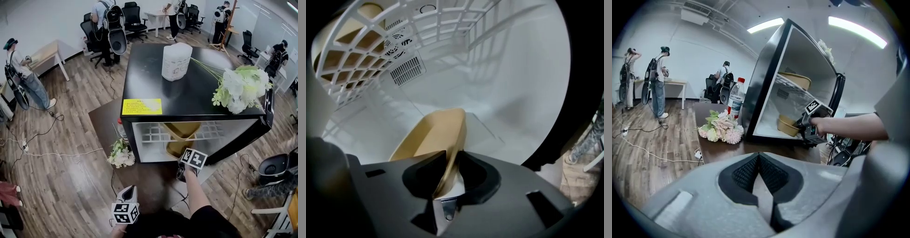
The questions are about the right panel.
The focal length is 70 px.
Of the point at (798,147) and the bench at pixel (738,149), which is a longer way from the camera? The point at (798,147) is the more distant one.
Estimate, in the real 3D scene, the distance from the point at (698,131) to the bench at pixel (738,149). (in millimeters) Roughly 159 mm.
what depth is the point at (754,56) at
(in millimeters) Around 2665 mm.
If I'm looking through this camera, how far away is the point at (777,80) in millimeters? It's 271 mm away.
Tell me how far into the scene the point at (698,131) sits, measured from the camera. (in millimeters) 202 mm.
How much distance separates the camera from the point at (762,61) in millimeters? Around 249 mm.
Tell me the distance from the camera to the point at (769,77). (in millimeters) That's 176 mm.
Tell me the distance from the camera to the point at (735,59). (in millimeters) Depth: 2371 mm.
